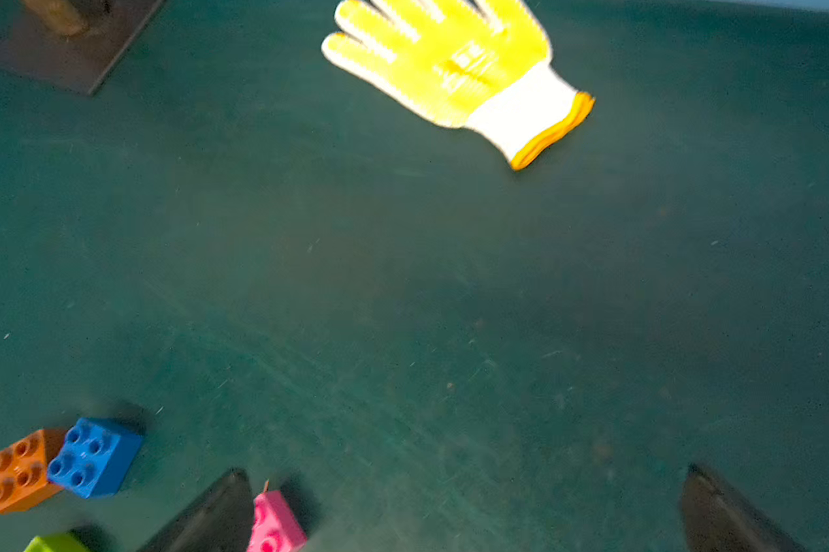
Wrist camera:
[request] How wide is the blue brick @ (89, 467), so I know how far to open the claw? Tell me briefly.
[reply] Close to 1.5 inches.
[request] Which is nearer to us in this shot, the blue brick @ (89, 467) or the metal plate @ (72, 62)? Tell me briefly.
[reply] Should be the blue brick.
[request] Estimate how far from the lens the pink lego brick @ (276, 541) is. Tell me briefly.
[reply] Close to 9.0 inches.
